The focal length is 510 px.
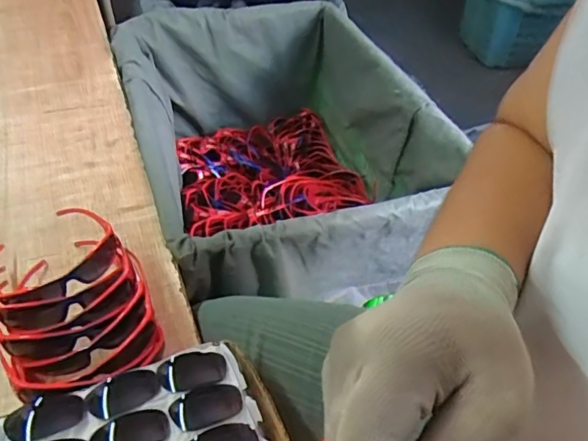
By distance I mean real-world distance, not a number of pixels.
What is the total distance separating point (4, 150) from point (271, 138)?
683 mm

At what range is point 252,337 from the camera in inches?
19.74

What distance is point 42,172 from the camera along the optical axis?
0.710 meters

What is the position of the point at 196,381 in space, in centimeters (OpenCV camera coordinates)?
(-8.6, 14.2, 45.5)

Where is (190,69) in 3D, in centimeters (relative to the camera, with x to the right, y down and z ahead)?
(-22.8, -33.3, 112.7)

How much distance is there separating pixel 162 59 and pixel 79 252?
0.595 metres

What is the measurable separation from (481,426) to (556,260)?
0.118 metres

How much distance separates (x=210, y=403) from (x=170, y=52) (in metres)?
0.844

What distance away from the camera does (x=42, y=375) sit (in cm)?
47.5

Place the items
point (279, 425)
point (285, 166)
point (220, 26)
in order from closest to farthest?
point (279, 425), point (220, 26), point (285, 166)

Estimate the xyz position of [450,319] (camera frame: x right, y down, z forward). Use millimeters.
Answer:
(64, 40, 208)

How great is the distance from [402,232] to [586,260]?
18.34 inches

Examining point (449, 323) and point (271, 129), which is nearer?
point (449, 323)

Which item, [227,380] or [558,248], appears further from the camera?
[227,380]

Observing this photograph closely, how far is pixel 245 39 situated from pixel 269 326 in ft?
2.830

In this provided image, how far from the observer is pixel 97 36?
1040 millimetres

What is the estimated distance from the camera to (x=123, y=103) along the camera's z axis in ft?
2.855

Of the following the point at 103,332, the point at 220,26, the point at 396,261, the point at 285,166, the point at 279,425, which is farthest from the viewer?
the point at 285,166

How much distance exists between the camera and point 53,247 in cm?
61.4

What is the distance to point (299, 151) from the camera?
1234 millimetres

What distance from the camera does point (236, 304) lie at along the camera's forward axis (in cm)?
58.4

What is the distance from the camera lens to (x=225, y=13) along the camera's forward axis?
1.142 metres
